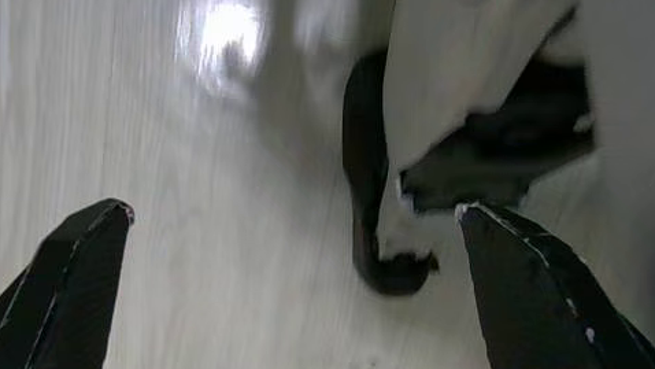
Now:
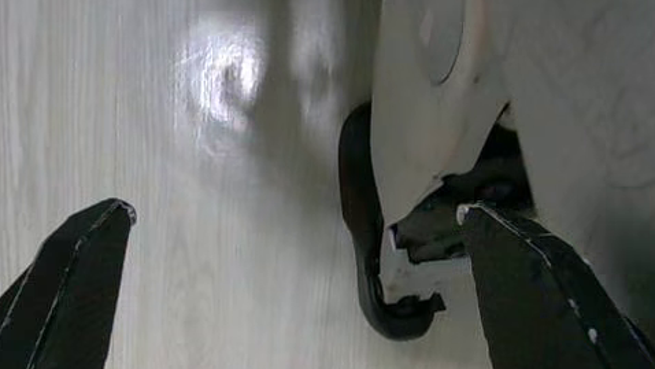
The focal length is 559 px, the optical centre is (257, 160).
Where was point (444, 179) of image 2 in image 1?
[467, 118]
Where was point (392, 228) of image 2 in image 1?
[400, 174]
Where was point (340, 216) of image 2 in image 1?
[340, 167]
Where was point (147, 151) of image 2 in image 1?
[143, 83]
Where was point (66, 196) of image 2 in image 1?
[55, 124]
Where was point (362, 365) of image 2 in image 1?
[348, 321]
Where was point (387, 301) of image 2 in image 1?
[381, 257]
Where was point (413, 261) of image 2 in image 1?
[418, 209]
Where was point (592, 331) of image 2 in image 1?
on the gripper
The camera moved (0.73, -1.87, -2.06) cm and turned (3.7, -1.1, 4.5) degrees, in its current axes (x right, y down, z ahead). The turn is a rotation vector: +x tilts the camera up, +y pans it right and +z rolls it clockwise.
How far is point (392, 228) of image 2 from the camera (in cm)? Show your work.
In image 1: (400, 174)
Lens distortion: small
Corrected for the turn = (400, 174) rotated by (-3.7, 1.1, -4.5) degrees = (414, 199)
Parallax in y = 199 - 228 = -29 px
Pixels from centre = 199 - 160 = 39 px
Depth = (focal length * move down - pixels from centre * move ahead) / parallax = (559 * (-1.87) - 39 * (-2.06)) / (-29) = (-1045.33 - (-80.34)) / (-29) = -964.99 / (-29) = 33.3 cm
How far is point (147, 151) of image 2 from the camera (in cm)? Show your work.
In image 1: (143, 83)
Lens distortion: small
Corrected for the turn = (143, 83) rotated by (-3.7, 1.1, -4.5) degrees = (151, 128)
Parallax in y = 128 - 151 = -23 px
Pixels from centre = 128 - 160 = -32 px
Depth = (focal length * move down - pixels from centre * move ahead) / parallax = (559 * (-1.87) - (-32) * (-2.06)) / (-23) = (-1045.33 - 65.92) / (-23) = -1111.25 / (-23) = 48.3 cm
